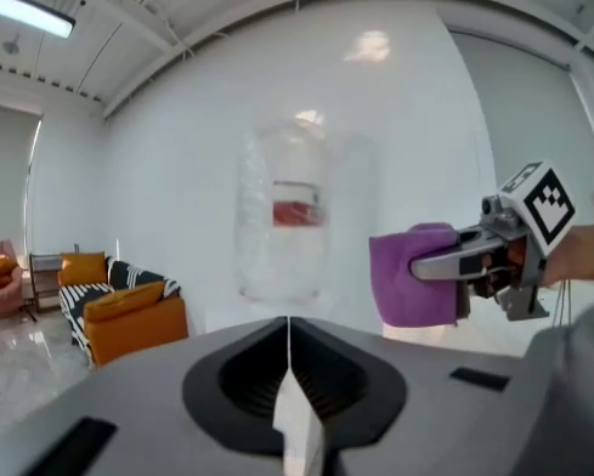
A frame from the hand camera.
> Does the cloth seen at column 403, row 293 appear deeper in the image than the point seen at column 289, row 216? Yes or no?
No
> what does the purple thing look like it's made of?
it looks like soft fabric.
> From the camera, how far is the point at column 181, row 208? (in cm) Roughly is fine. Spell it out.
One hundred eighteen centimetres
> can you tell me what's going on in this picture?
a gripper is holding something soft and purple in front of a white wall, with a blurry clear-and-white shape with a red patch in the middle and a sofa with orange cushions off to the left.
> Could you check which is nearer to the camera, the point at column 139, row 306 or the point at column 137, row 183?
The point at column 139, row 306
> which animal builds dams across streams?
the beaver
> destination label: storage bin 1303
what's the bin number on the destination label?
bin 1303
